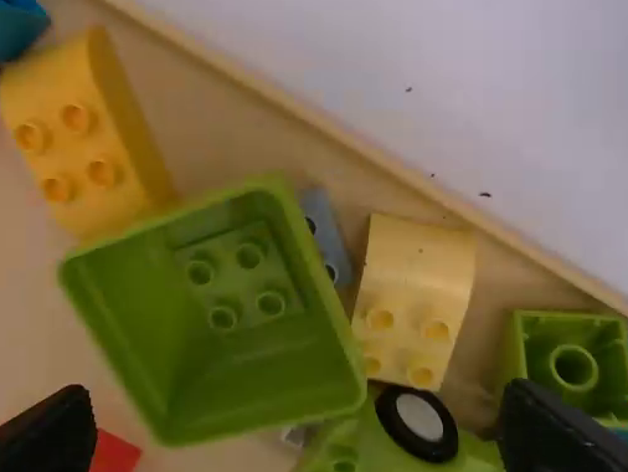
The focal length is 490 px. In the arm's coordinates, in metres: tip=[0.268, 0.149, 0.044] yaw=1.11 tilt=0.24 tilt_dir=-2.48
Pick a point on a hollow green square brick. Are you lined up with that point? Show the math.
Hollow green square brick: at (572, 353)
Going straight down, the gripper lands at: (337, 279)
Gap right in the image ≈ 0.072 m
Gap up in the image ≈ -0.019 m
Image right, in the arm's axes = (cos(yaw), sin(yaw)) = (cos(1.11), sin(1.11)) = (0.445, 0.896)
Image up, in the arm's axes = (-sin(yaw), cos(yaw)) = (-0.896, 0.445)
Move = gap right × image right + gap up × image up = 0.072 × (0.445, 0.896) + (-0.019) × (-0.896, 0.445) = (0.049, 0.056) m
New position = tip + move = (0.268, 0.149) + (0.049, 0.056) = (0.317, 0.205) m
Length of the move = √(0.049² + 0.056²) = 0.074 m
Lined up (within 0.02 m)? 0.074 ≥ 0.02, so no
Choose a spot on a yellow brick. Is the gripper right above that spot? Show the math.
Yellow brick: at (70, 111)
Going straight down, the gripper lands at: (337, 279)
Gap right in the image ≈ -0.075 m
Gap up in the image ≈ 0.051 m
Image right, in the arm's axes = (cos(yaw), sin(yaw)) = (cos(1.11), sin(1.11)) = (0.445, 0.896)
Image up, in the arm's axes = (-sin(yaw), cos(yaw)) = (-0.896, 0.445)
Move = gap right × image right + gap up × image up = -0.075 × (0.445, 0.896) + 0.051 × (-0.896, 0.445) = (-0.079, -0.045) m
New position = tip + move = (0.268, 0.149) + (-0.079, -0.045) = (0.189, 0.104) m
Length of the move = √((-0.079)² + (-0.045)²) = 0.091 m
Lined up (within 0.02 m)? 0.091 ≥ 0.02, so no
